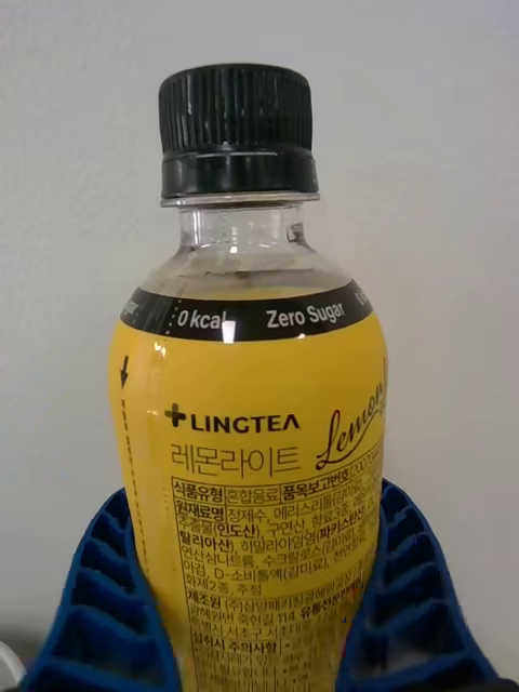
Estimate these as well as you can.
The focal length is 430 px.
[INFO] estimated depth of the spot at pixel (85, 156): 6.8 inches
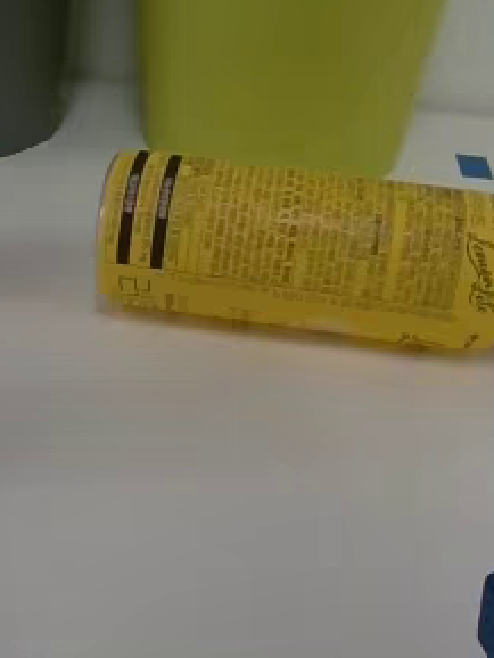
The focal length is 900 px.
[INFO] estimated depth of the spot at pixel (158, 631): 9.4 inches
